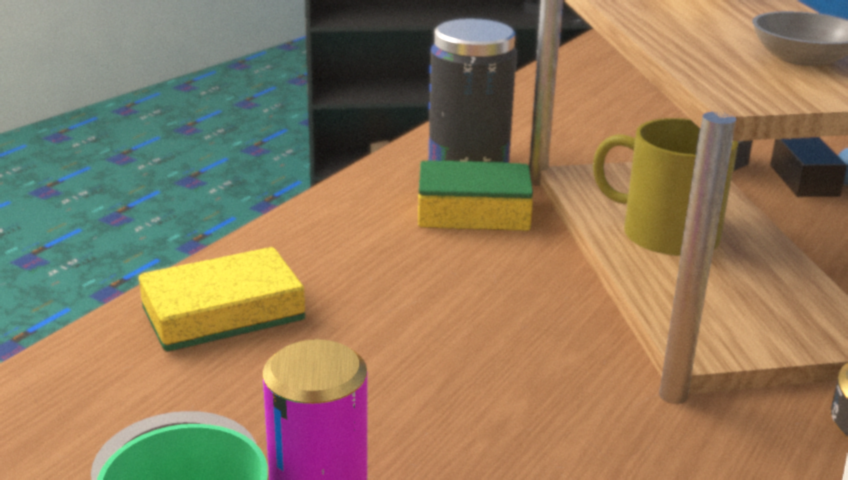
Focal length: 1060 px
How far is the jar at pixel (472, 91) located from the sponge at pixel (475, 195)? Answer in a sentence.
Measured point to point, the jar at pixel (472, 91) and the sponge at pixel (475, 195) are 10.9 cm apart.
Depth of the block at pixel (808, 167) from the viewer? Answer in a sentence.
From the viewpoint of this photo, the block at pixel (808, 167) is 102.3 cm away.
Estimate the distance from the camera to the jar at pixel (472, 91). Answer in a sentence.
Along the camera's viewing axis, the jar at pixel (472, 91) is 99.1 cm out.
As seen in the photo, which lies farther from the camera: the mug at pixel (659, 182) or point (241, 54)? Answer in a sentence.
Comparing point (241, 54) and the mug at pixel (659, 182), the more distant object is point (241, 54).
